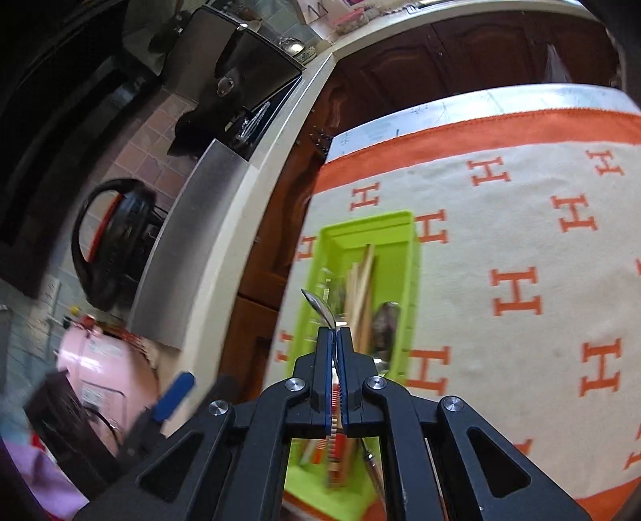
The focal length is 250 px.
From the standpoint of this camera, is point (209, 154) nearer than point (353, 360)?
No

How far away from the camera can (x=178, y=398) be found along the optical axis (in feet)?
0.580

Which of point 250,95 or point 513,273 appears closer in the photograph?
point 513,273

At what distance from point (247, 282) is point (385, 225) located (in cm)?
23.2

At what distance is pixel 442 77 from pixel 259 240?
2.660 feet

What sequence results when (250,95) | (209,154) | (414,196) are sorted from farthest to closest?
(250,95) > (209,154) > (414,196)

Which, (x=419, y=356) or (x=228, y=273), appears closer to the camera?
(x=419, y=356)

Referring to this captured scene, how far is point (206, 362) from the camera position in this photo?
0.285 metres

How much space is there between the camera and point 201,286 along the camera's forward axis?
0.333 m

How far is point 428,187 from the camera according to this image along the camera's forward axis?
27.6 cm

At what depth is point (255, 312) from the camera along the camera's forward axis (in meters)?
0.381

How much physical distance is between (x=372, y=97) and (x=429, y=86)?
0.724ft

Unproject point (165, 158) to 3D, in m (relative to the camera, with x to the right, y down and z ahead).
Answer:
(-0.620, -0.436, 0.687)

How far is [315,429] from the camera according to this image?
65mm

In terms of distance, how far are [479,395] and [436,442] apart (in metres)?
0.144

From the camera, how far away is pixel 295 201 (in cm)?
46.2

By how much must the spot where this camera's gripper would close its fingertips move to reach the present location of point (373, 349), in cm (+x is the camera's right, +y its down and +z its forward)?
(3.8, 3.2, 8.9)

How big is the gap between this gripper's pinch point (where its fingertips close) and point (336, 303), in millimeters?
140

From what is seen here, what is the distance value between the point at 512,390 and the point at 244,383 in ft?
1.190

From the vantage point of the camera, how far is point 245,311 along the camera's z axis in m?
0.365

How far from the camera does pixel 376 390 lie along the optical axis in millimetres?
73

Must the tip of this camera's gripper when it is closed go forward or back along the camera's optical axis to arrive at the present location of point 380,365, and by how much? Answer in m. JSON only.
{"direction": "forward", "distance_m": 0.084}

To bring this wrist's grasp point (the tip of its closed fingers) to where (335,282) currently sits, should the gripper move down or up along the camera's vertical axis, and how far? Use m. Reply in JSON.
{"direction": "up", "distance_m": 0.028}

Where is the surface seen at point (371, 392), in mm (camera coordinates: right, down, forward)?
(13, 39, 74)

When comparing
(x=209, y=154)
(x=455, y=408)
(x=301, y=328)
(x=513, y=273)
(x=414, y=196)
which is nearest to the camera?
(x=455, y=408)

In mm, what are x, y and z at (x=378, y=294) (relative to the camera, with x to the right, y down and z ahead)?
(51, 21, 263)

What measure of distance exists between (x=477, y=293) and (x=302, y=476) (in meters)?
0.268
